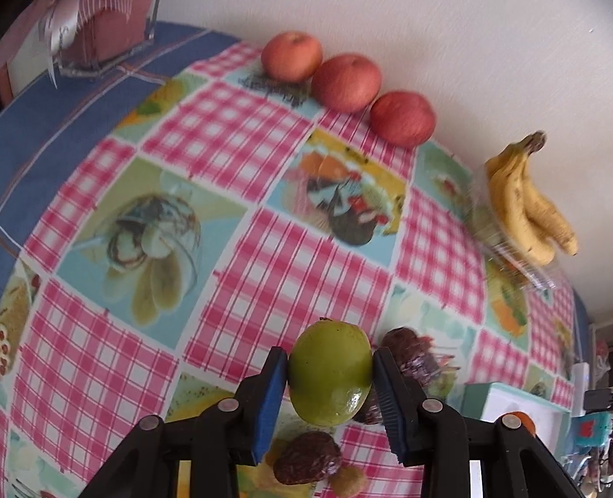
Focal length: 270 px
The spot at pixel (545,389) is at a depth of 9in.
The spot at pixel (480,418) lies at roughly 6in from the camera.
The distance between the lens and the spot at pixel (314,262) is 8in.
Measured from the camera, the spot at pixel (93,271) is 6in away.
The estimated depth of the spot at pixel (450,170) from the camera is 13in.
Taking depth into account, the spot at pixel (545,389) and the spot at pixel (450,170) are 14in apart.
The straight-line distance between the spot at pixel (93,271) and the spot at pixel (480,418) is 13in.
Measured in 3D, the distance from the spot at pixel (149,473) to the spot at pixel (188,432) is 1in.
